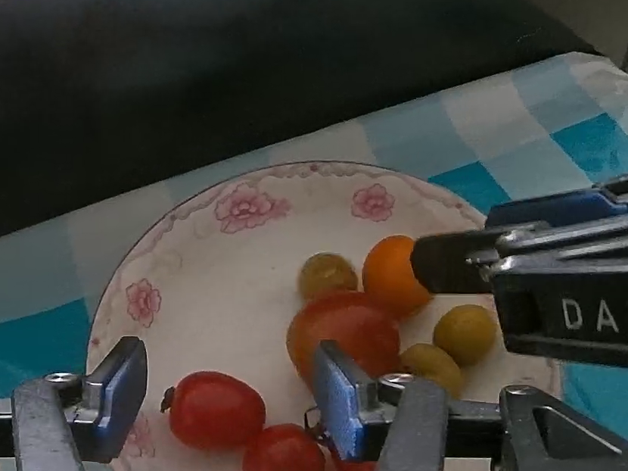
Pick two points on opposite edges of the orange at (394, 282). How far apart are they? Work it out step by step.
Actual size ~ 3.2 cm
Edge pixels: (380, 241), (406, 317)
Size in the image = sqrt((406 - 380)**2 + (317 - 241)**2) = 80 px
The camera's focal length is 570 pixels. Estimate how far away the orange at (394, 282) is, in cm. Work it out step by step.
Distance = focal length * actual size / size in the image = 570 * 3.2 / 80 = 22.8 cm
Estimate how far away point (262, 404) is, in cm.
19.3
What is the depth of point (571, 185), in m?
0.269
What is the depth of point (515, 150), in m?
0.289
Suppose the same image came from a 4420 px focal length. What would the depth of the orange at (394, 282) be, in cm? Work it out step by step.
Distance = focal length * actual size / size in the image = 4420 * 3.2 / 80 = 176.8 cm
